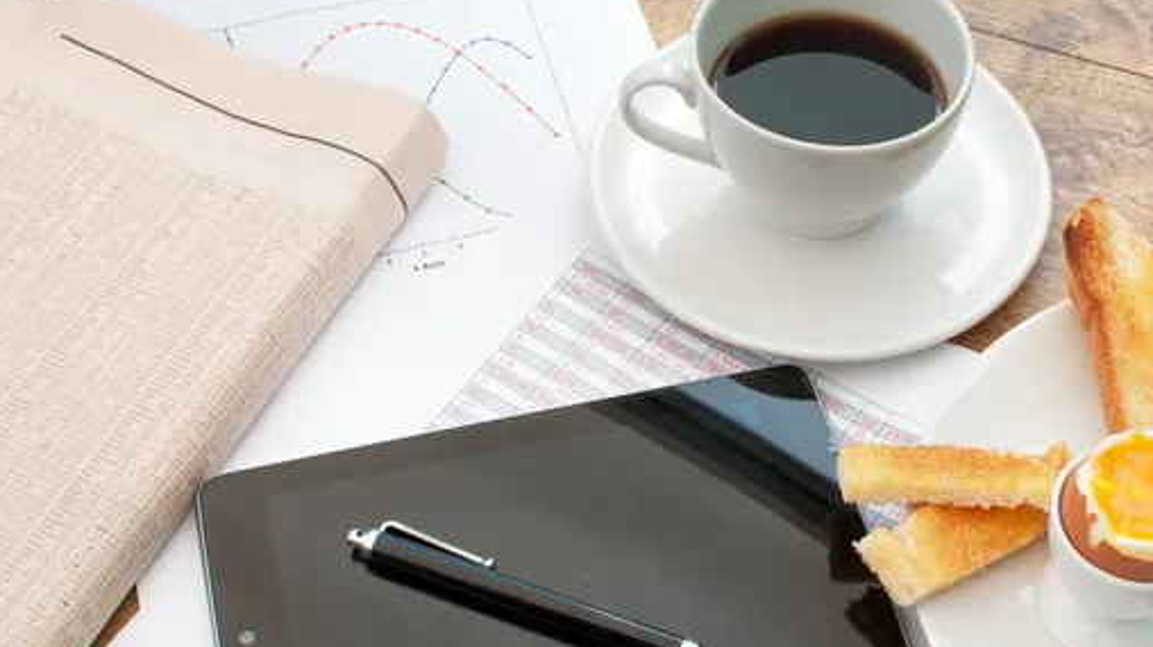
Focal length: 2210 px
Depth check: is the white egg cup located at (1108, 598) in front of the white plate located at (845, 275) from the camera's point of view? yes
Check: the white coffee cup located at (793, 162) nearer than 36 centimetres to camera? no
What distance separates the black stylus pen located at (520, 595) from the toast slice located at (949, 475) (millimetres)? The distance is about 131 millimetres.
